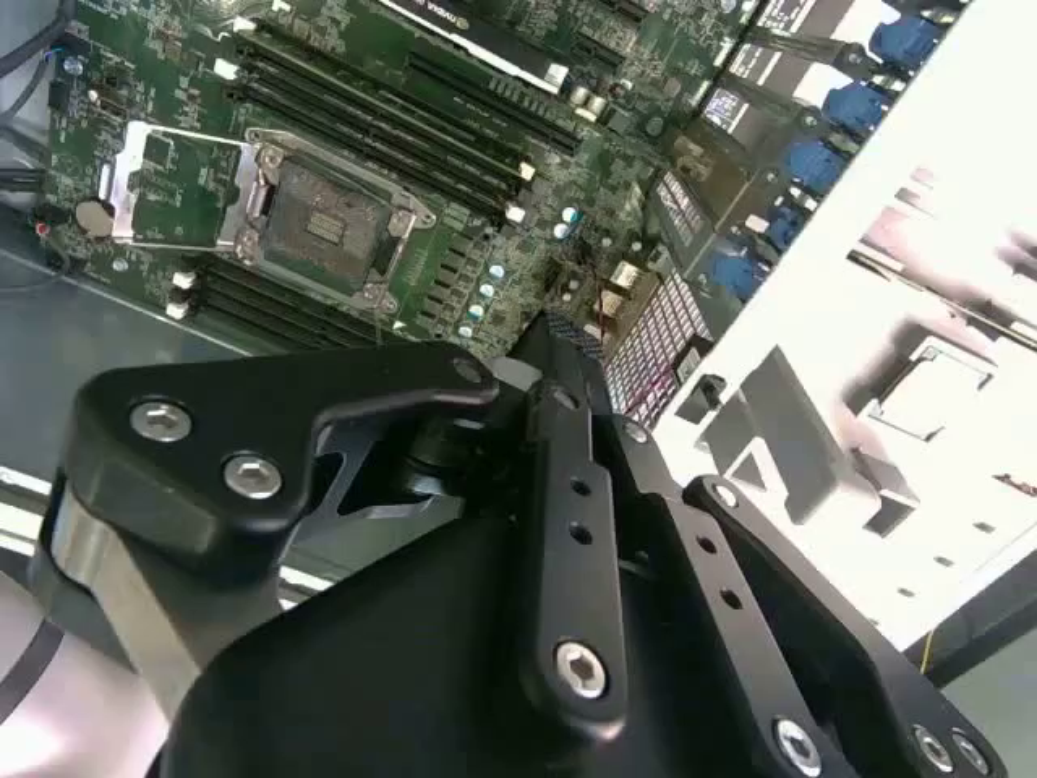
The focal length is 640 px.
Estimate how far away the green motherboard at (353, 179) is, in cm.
33.7
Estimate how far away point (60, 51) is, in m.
0.303
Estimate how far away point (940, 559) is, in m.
0.485
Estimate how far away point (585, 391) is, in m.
0.139
